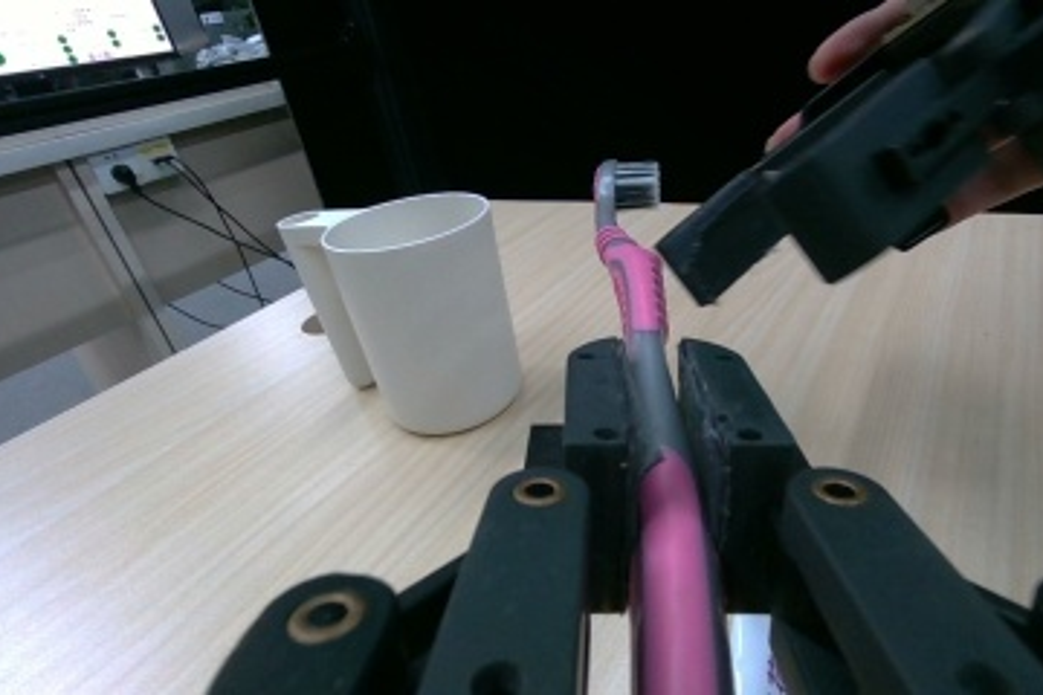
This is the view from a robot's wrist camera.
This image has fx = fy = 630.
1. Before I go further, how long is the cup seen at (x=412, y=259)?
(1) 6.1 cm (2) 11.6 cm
2
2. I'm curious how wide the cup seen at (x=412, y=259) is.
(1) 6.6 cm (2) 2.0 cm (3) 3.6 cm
1
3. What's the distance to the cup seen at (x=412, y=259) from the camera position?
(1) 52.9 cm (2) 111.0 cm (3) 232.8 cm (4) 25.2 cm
4
